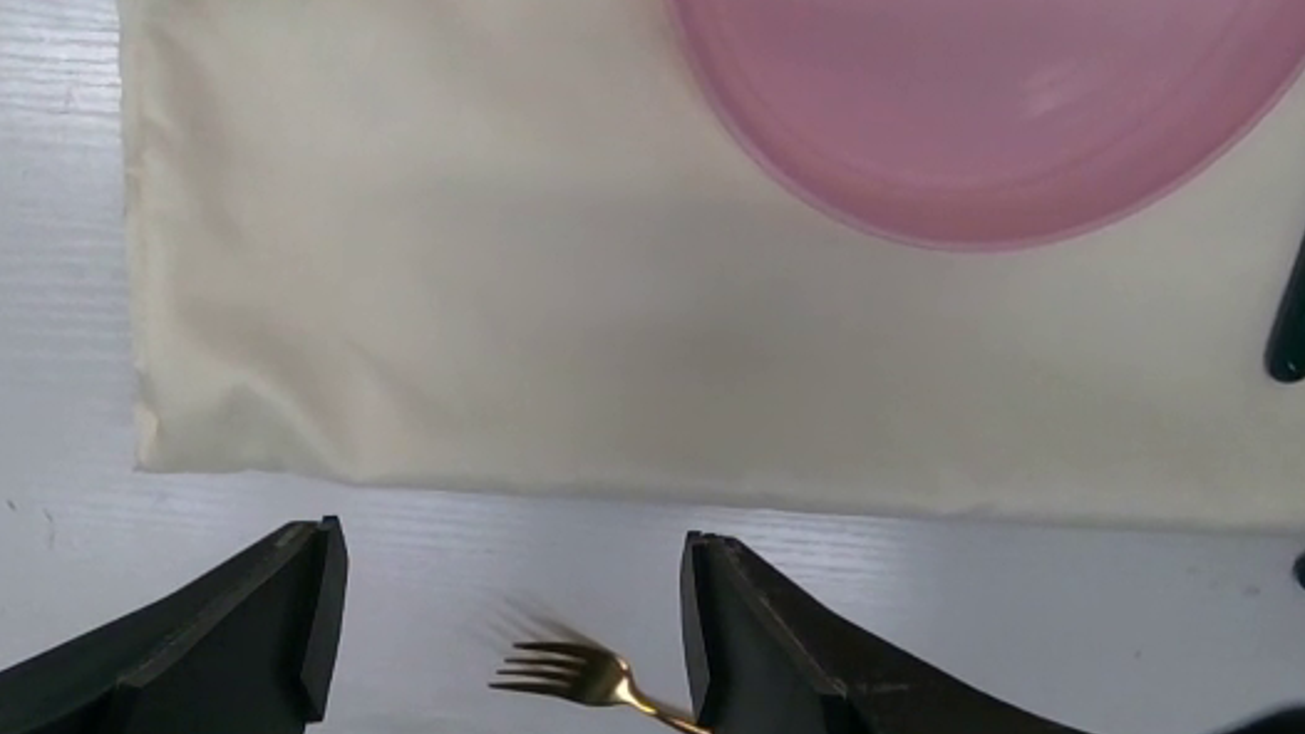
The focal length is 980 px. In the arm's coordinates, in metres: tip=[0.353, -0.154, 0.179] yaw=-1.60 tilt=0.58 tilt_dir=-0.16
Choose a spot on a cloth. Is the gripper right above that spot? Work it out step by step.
Cloth: pixel (455, 236)
Spot straight below the gripper: (483, 338)
Offset right in the image ≈ -0.008 m
Offset up in the image ≈ 0.031 m
Image right, in the arm's axes = (cos(yaw), sin(yaw)) = (cos(-1.60), sin(-1.60)) = (-0.029, -1.000)
Image up, in the arm's axes = (-sin(yaw), cos(yaw)) = (1.000, -0.029)
Move = offset right × image right + offset up × image up = -0.008 × (-0.029, -1.000) + 0.031 × (1.000, -0.029) = (0.031, 0.007) m
Goal = tip + move = (0.353, -0.154) + (0.031, 0.007) = (0.384, -0.147) m
Distance to move = √(0.031² + 0.007²) = 0.032 m
Lined up (within 0.02 m)? 0.032 ≥ 0.02, so no
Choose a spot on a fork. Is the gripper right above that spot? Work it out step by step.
Fork: pixel (581, 670)
Spot straight below the gripper: (483, 338)
Offset right in the image ≈ 0.034 m
Offset up in the image ≈ -0.123 m
Image right, in the arm's axes = (cos(yaw), sin(yaw)) = (cos(-1.60), sin(-1.60)) = (-0.029, -1.000)
Image up, in the arm's axes = (-sin(yaw), cos(yaw)) = (1.000, -0.029)
Move = offset right × image right + offset up × image up = 0.034 × (-0.029, -1.000) + (-0.123) × (1.000, -0.029) = (-0.124, -0.030) m
Goal = tip + move = (0.353, -0.154) + (-0.124, -0.030) = (0.229, -0.184) m
Distance to move = √((-0.124)² + (-0.030)²) = 0.128 m
Lined up (within 0.02 m)? 0.128 ≥ 0.02, so no
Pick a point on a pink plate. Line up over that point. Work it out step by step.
Pink plate: pixel (983, 43)
Spot straight below the gripper: (483, 338)
Offset right in the image ≈ 0.147 m
Offset up in the image ≈ 0.087 m
Image right, in the arm's axes = (cos(yaw), sin(yaw)) = (cos(-1.60), sin(-1.60)) = (-0.029, -1.000)
Image up, in the arm's axes = (-sin(yaw), cos(yaw)) = (1.000, -0.029)
Move = offset right × image right + offset up × image up = 0.147 × (-0.029, -1.000) + 0.087 × (1.000, -0.029) = (0.083, -0.150) m
Goal = tip + move = (0.353, -0.154) + (0.083, -0.150) = (0.436, -0.304) m
Distance to move = √(0.083² + (-0.150)²) = 0.171 m
Lined up before the move (within 0.02 m)? 0.171 ≥ 0.02, so no
